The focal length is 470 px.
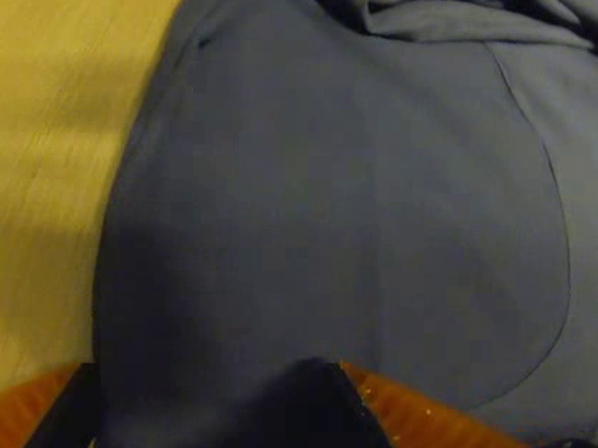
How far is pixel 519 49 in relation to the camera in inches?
9.38

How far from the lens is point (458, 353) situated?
156 millimetres

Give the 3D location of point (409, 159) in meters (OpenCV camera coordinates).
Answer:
(0.048, -0.030, 0.191)

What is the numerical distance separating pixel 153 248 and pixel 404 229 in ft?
0.308

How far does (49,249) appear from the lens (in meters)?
0.152

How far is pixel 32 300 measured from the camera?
14.2 cm

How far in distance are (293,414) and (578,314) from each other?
127 millimetres

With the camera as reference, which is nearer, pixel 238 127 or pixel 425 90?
pixel 238 127

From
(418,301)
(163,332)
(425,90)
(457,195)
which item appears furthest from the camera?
(425,90)

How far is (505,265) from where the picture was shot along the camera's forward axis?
0.174 meters

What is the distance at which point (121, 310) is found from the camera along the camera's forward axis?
144 millimetres

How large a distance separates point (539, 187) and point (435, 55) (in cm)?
9.6

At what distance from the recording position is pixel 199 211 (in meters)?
0.167

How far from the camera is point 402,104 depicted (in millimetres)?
205

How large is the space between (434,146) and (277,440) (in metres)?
0.147

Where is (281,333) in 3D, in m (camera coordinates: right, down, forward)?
(-0.005, 0.041, 0.150)

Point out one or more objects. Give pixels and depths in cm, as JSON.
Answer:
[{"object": "dark grey shirt", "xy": [360, 211], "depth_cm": 17.6}]
